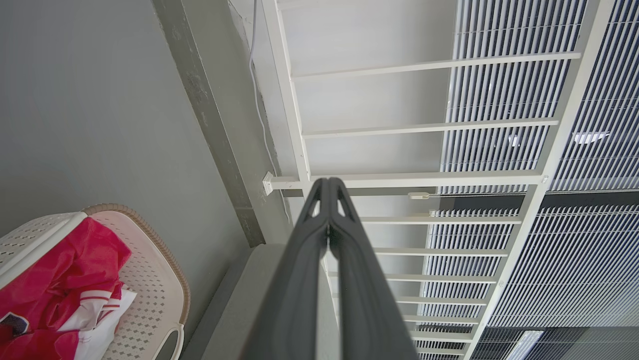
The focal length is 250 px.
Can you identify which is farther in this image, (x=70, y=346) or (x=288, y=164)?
(x=288, y=164)

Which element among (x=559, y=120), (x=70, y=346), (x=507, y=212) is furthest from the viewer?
(x=507, y=212)

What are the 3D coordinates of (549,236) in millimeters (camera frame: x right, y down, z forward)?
(1000, 278, 1012)

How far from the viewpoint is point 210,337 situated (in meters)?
0.559

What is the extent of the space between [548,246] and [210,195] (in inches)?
55.37

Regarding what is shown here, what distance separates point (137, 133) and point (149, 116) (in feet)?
0.170

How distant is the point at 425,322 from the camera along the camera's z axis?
135.2 cm

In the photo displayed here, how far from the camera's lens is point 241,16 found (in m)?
0.792

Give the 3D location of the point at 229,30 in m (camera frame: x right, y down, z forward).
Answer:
(-0.271, -0.436, 0.738)

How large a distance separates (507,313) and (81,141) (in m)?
1.907

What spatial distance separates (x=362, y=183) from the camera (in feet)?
2.937

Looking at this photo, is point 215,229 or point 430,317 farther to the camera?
point 430,317

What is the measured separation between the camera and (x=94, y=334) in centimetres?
34.6

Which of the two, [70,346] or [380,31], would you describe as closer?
[70,346]

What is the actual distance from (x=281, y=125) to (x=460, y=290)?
118.6cm

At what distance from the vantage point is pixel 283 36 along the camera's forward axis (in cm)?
68.4

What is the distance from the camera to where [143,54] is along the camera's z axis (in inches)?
20.34

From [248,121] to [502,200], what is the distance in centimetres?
101.7

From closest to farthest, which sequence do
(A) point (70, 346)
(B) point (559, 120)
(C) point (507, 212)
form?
(A) point (70, 346), (B) point (559, 120), (C) point (507, 212)

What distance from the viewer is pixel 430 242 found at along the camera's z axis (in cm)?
107.0

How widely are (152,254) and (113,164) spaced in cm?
18.9

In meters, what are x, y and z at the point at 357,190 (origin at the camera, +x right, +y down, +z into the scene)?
(0.178, 0.082, 1.129)

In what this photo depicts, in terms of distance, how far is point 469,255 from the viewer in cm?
102.6
